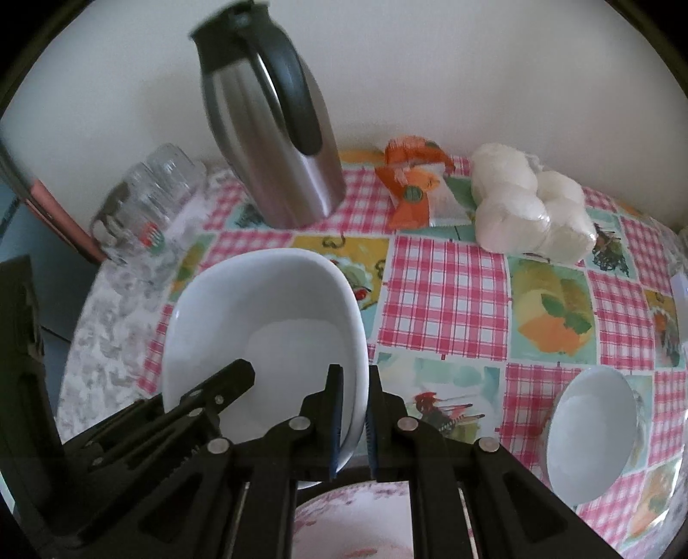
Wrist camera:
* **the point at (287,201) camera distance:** 28cm
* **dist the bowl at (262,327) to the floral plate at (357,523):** 16cm
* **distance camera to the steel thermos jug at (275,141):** 22cm
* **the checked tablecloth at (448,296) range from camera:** 24cm
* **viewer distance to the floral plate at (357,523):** 14cm
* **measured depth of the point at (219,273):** 13cm
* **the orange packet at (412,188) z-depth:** 25cm
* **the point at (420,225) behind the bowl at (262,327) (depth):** 9cm
